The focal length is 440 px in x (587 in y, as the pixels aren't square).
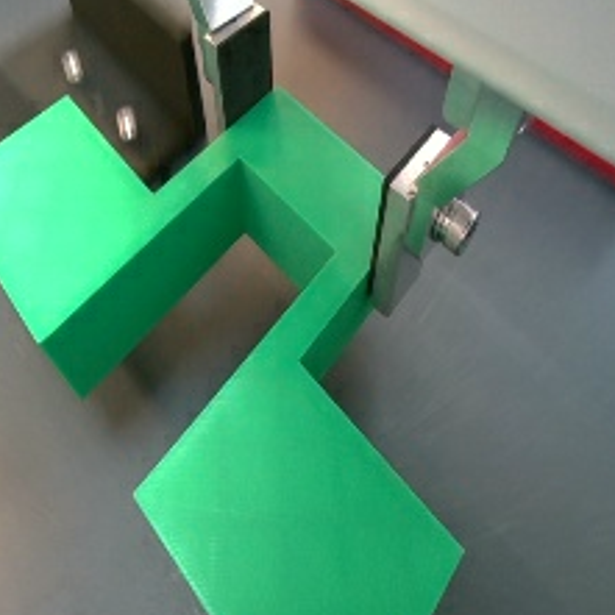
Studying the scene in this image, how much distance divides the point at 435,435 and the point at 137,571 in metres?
0.113

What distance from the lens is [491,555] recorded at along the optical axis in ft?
0.498

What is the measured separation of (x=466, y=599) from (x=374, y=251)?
0.093 m

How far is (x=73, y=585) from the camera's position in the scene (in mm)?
142

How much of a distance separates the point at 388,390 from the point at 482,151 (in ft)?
0.309

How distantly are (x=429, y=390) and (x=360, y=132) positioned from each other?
0.368ft

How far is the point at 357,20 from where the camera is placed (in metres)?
0.270

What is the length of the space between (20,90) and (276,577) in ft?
0.781

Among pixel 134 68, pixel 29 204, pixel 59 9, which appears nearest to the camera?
pixel 29 204

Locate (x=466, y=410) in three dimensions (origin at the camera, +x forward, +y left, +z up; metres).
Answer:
(0.172, -0.062, -0.030)

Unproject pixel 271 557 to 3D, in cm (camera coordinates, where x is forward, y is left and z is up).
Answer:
(9.8, 0.8, -4.2)

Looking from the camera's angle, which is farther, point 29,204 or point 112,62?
point 112,62

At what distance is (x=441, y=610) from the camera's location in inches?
5.69

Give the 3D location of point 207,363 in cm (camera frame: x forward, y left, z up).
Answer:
(17.6, 4.1, -1.7)

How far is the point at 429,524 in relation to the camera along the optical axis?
0.343 feet

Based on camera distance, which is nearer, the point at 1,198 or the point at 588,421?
the point at 1,198

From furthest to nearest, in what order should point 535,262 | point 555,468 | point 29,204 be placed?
1. point 535,262
2. point 555,468
3. point 29,204

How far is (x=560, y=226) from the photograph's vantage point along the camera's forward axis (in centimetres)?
21.0

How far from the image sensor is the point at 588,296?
19.5cm

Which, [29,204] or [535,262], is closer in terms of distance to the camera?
[29,204]

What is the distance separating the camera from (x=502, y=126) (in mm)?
88

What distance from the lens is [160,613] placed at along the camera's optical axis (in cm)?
14.0
